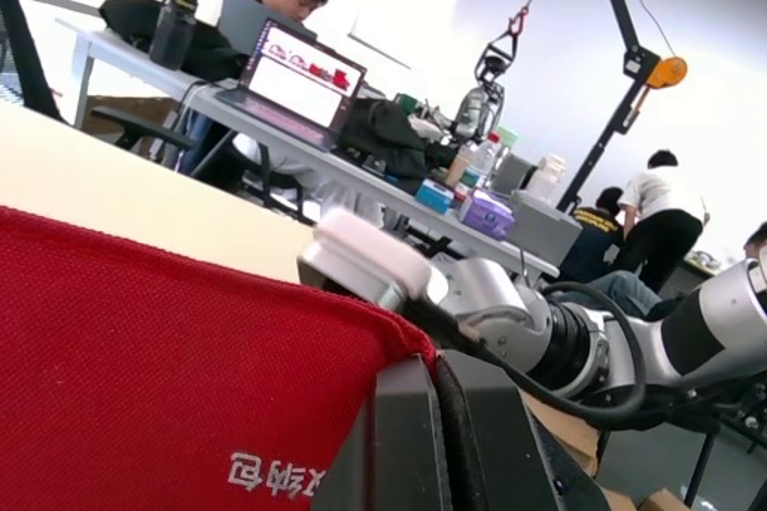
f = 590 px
[request] If this photo were turned upside down, would the laptop show up to the left or right of the bottle @ (174, 23)?
[reply] left
[request] If the arms must not cross, with one working from the image's left and the other from its right, which object goes to the right arm, the laptop or the bottle @ (174, 23)?
[reply] the laptop
